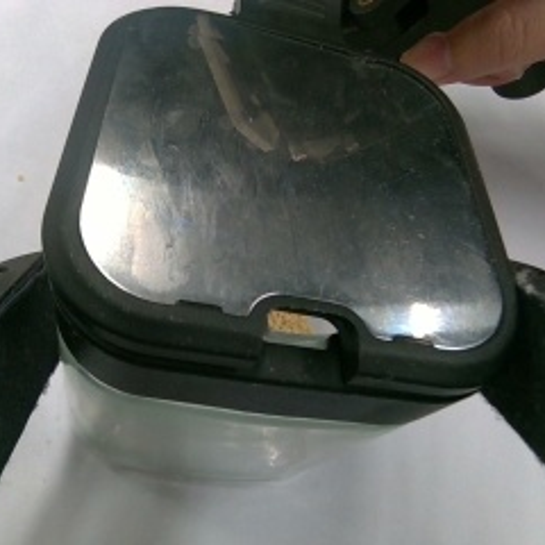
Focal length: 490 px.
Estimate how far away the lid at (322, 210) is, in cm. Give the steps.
True span ≈ 7.0 cm
Endpoints: (62, 162), (500, 244)
Span in pixels = √((500 - 62)² + (244 - 162)²) = 446 px
Depth = focal length × true span / span in pixels = 490 × 7.0 / 446 = 7.7 cm
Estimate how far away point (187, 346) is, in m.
0.064
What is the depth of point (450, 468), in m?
0.155
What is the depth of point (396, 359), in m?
0.067
